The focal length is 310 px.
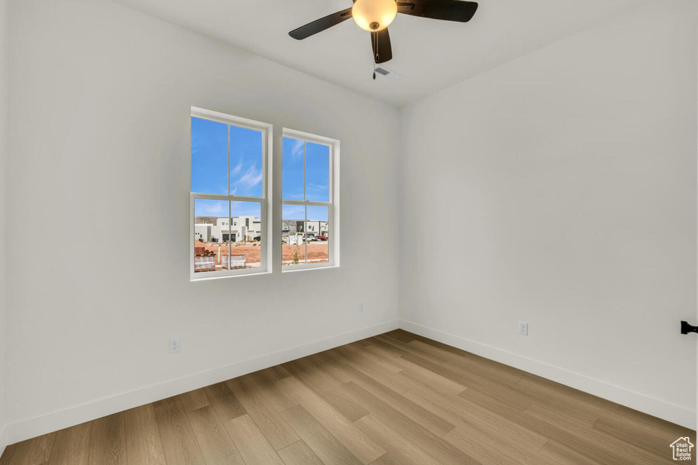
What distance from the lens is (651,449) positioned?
1.87 m

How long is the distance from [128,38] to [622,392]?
14.8 ft

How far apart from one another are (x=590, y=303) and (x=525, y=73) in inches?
83.0

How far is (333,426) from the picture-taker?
2.09 meters

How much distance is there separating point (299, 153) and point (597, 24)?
277 cm

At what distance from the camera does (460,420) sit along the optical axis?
2161 millimetres

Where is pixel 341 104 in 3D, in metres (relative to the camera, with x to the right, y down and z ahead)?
(-0.08, -1.45, 3.55)

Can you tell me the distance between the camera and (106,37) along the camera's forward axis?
7.20ft

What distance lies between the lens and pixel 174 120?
2471 mm

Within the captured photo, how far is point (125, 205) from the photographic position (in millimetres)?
2262

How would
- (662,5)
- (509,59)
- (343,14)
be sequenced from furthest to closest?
(509,59) > (662,5) > (343,14)

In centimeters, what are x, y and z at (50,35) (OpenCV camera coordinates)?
(-192, -127, 202)

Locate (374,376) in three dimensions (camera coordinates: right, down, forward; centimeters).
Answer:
(23, 130, 282)

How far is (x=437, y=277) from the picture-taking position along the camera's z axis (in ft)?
12.1

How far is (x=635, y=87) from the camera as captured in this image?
2.31m

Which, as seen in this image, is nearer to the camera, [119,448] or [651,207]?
[119,448]

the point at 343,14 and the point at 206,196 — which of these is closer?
the point at 343,14

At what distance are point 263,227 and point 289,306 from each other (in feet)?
2.72

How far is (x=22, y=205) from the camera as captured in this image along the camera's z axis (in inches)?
76.0

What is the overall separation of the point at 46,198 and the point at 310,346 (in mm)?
2436

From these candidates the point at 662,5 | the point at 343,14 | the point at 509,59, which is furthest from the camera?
the point at 509,59

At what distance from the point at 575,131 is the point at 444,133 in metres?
1.31
